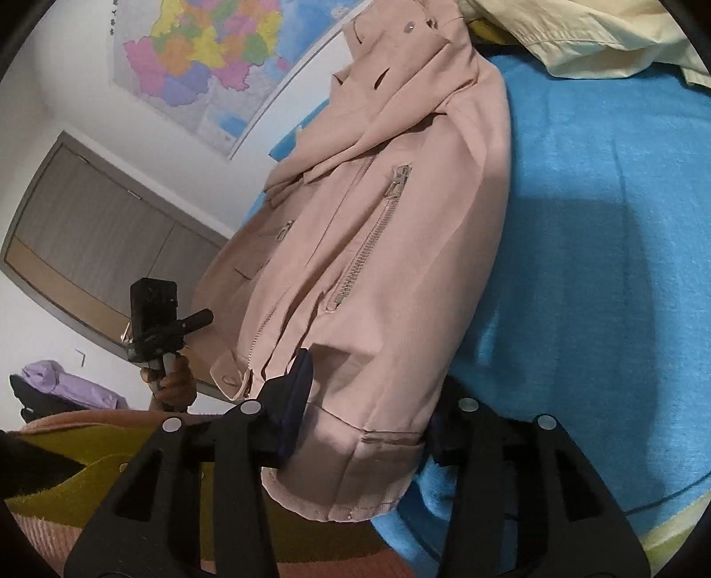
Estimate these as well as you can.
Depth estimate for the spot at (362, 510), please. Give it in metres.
The camera is 0.072 metres from the spot at (362, 510).
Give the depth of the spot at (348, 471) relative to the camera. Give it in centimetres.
7.5 centimetres.
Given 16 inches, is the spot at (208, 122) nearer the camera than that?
no
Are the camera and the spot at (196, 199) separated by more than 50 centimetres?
yes
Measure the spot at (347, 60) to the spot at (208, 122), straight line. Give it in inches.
My estimate is 20.3 inches.
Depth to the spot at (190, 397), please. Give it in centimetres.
Maybe 30.8 centimetres.
